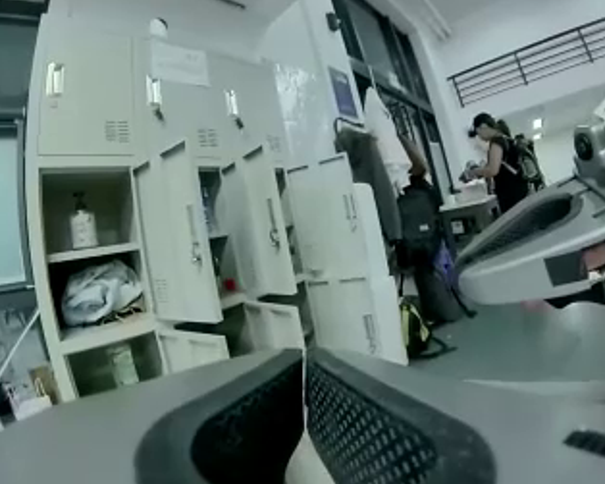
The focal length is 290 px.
Looking through the camera, pixel x=505, y=263 is about 0.15m away.
Measured from the camera, pixel x=58, y=234 is 0.71m away.
The distance from the camera to pixel x=507, y=332 comes out to 1.53m.
The depth of pixel x=440, y=265 is 1.92m.
The depth offset of pixel x=390, y=27 relative to pixel x=101, y=240 is 3.74m.
